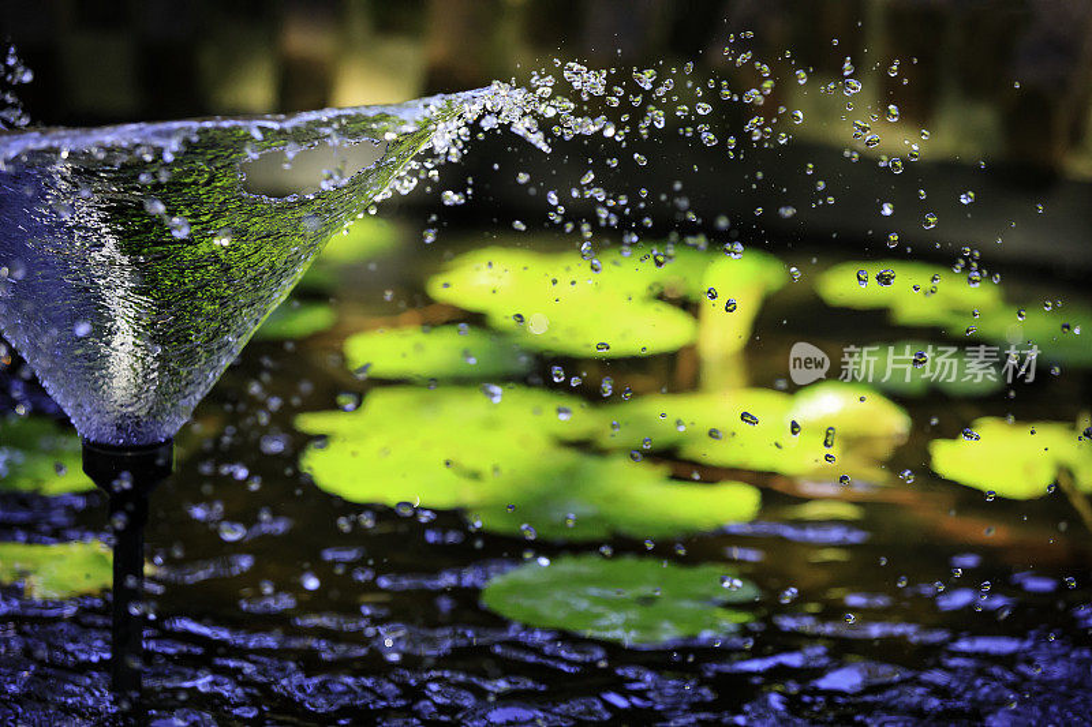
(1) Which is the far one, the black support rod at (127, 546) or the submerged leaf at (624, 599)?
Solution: The submerged leaf
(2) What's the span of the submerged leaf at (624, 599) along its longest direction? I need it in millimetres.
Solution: 104 mm
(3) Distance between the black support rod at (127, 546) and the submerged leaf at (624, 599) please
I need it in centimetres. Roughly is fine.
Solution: 20 cm
